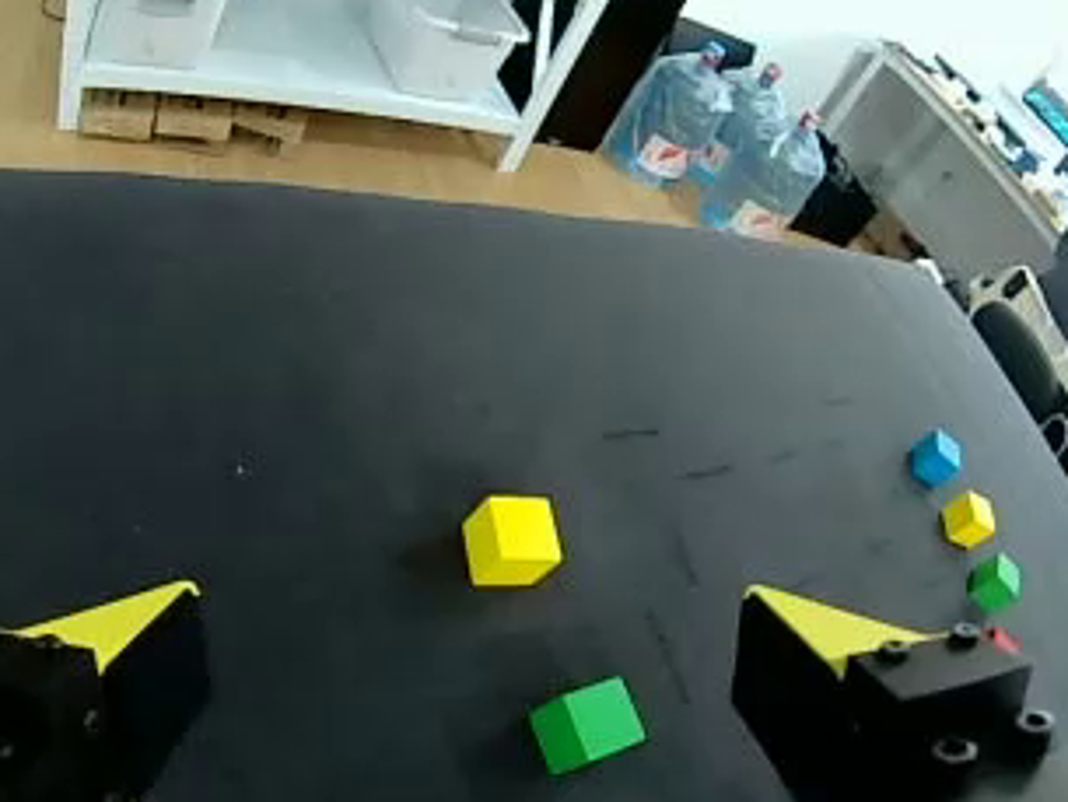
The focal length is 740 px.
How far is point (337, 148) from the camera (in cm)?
172.3
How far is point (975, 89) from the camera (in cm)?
240.7
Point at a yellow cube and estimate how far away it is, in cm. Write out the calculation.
Location: (516, 541)
Edges: (463, 541), (558, 541)
Size in the image = 558 - 463 = 95 px
Real size ≈ 4.0 cm
Depth = focal length * real size / size in the image = 740 * 4.0 / 95 = 31.2 cm
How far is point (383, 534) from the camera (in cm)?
31.1
